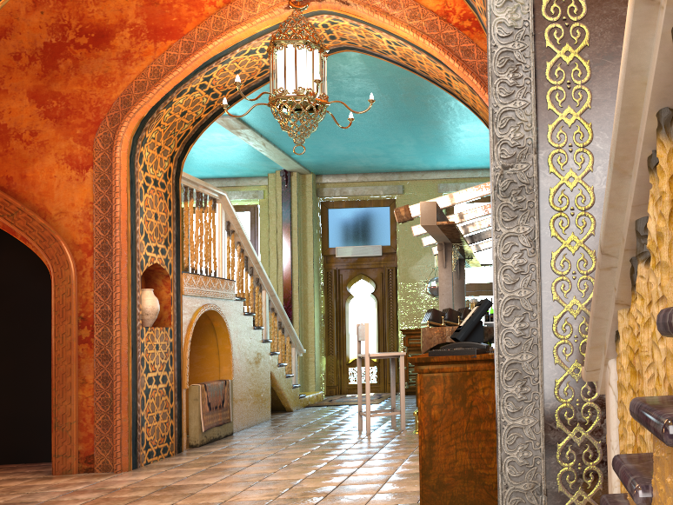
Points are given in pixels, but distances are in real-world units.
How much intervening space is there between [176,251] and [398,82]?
3457 mm

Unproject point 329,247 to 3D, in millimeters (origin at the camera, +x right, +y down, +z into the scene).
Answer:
(-119, -99, 15687)

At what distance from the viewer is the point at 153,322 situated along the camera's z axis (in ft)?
27.5

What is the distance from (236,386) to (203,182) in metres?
2.66

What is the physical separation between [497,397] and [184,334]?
579cm

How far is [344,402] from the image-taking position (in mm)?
13652

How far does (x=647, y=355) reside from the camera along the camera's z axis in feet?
6.28

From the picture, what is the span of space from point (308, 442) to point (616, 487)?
248 inches

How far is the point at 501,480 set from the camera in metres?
3.69

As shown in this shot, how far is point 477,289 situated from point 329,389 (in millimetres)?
3542

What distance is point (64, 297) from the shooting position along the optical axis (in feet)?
26.0

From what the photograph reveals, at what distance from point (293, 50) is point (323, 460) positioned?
3708 millimetres

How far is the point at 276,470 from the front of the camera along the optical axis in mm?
6925

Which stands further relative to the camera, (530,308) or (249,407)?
(249,407)

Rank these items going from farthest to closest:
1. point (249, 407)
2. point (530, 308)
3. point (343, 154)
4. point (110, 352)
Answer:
1. point (343, 154)
2. point (249, 407)
3. point (110, 352)
4. point (530, 308)

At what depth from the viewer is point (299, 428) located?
10129 mm

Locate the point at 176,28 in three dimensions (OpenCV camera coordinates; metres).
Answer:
(-1.49, -2.14, 8.01)

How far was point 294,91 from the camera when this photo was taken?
6479 mm

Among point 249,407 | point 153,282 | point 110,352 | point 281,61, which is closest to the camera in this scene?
point 281,61

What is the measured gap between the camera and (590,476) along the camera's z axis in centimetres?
363

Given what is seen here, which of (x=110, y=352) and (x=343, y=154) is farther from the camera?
(x=343, y=154)

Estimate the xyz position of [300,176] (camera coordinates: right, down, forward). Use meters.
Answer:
(-0.67, -1.47, 15.43)

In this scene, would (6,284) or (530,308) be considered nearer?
(530,308)
